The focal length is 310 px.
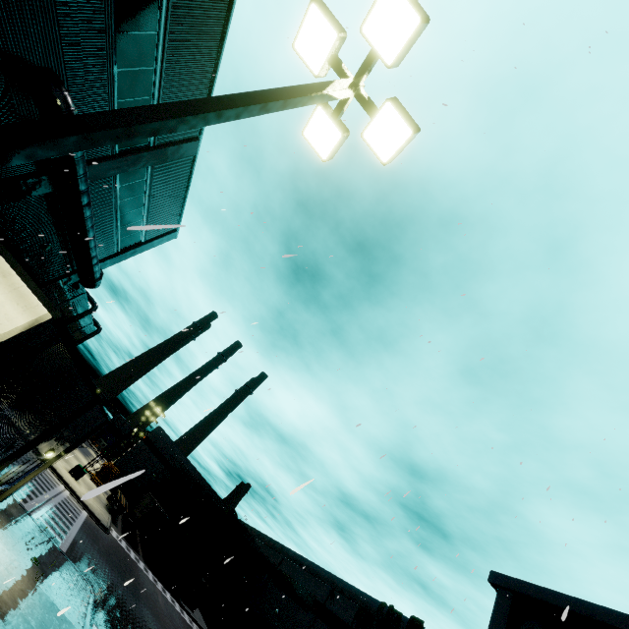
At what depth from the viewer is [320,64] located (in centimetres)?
497

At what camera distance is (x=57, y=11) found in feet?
26.5

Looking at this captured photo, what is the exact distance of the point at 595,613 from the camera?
1641cm

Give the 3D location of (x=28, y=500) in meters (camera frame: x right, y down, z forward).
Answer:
(-16.60, 10.83, 18.28)

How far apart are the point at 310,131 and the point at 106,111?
3.89m

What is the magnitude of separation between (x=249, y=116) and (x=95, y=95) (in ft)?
35.4

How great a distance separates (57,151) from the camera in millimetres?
2408

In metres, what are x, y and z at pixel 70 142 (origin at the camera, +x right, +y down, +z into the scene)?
(-1.87, -1.32, 2.41)

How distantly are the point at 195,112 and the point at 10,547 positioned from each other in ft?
58.0

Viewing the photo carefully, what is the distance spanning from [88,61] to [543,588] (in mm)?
32848

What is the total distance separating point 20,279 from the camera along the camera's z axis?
3.43 m

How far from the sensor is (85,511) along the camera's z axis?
28.0 m

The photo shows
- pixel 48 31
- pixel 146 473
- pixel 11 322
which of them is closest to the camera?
pixel 11 322

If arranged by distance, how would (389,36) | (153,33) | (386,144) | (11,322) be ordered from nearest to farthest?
(11,322), (389,36), (386,144), (153,33)

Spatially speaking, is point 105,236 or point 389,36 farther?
point 105,236

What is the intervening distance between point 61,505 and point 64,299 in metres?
41.2

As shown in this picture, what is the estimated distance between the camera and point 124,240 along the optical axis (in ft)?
62.7

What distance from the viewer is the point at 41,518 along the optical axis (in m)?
18.0

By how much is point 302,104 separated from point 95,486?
53.3 meters

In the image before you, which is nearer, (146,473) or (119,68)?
(119,68)

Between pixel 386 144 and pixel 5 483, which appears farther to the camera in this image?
pixel 5 483

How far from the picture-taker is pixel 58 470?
95.3ft

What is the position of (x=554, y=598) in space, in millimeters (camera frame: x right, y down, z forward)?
(13765, 16242, 18016)
